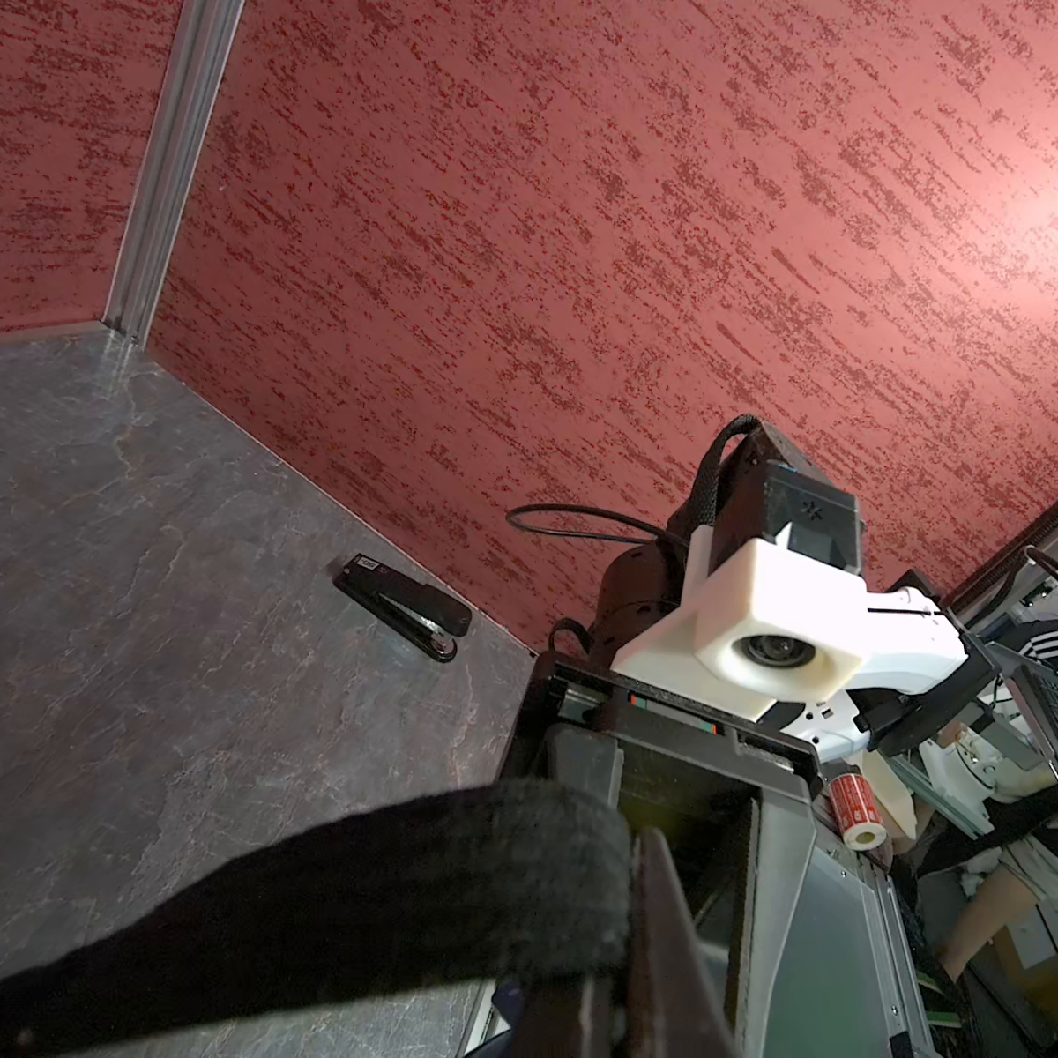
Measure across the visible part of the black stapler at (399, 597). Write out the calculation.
Actual span ≈ 14.2 cm
Edges: (346, 562), (457, 636)
Apparent span = √((457 − 346)² + (636 − 562)²) = 133 px
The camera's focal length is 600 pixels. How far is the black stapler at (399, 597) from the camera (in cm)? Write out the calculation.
Distance = focal length × actual span ÷ apparent span = 600 × 14.2 ÷ 133 = 64.1 cm
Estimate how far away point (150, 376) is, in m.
0.693
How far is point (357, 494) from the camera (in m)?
0.807
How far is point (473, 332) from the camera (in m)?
0.697
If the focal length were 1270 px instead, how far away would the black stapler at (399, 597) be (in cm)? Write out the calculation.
Distance = focal length × actual span ÷ apparent span = 1270 × 14.2 ÷ 133 = 135.6 cm
